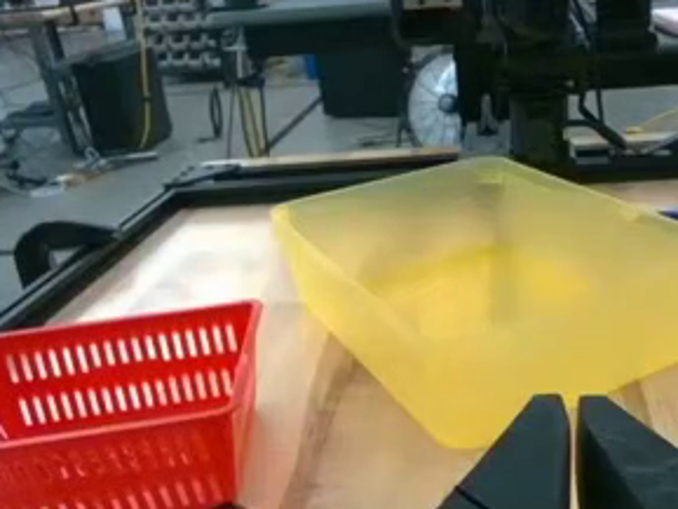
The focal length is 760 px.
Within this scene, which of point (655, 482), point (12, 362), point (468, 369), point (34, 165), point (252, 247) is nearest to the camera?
point (655, 482)

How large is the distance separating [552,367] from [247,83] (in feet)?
3.080

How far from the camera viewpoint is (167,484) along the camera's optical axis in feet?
1.184

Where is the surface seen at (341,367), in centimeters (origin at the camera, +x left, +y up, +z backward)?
(-0.3, -6.9, -47.0)

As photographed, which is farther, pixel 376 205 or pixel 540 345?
pixel 376 205

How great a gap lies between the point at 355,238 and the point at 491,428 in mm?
205

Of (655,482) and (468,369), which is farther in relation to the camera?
(468,369)

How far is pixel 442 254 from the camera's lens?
55.2 centimetres

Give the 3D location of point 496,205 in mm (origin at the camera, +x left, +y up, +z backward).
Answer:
(-119, 37, -568)

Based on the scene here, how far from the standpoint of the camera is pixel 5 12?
11.997ft

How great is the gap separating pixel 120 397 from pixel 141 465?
10.2 cm

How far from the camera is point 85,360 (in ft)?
1.452

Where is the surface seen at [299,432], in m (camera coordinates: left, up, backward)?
(0.020, -0.096, -0.416)

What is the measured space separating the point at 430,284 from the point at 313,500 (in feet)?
0.704

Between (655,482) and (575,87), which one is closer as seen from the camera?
(655,482)

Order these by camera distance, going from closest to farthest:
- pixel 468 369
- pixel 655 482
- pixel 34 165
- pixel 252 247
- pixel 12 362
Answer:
pixel 655 482 < pixel 468 369 < pixel 12 362 < pixel 252 247 < pixel 34 165

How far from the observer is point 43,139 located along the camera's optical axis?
4.010m

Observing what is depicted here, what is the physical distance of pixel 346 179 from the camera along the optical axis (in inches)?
30.75

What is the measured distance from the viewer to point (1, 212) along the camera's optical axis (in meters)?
3.285

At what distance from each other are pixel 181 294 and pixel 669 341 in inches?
14.09

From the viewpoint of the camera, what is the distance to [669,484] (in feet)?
0.228

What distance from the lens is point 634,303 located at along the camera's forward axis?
36.4 cm

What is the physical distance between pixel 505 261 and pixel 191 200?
1.143 feet
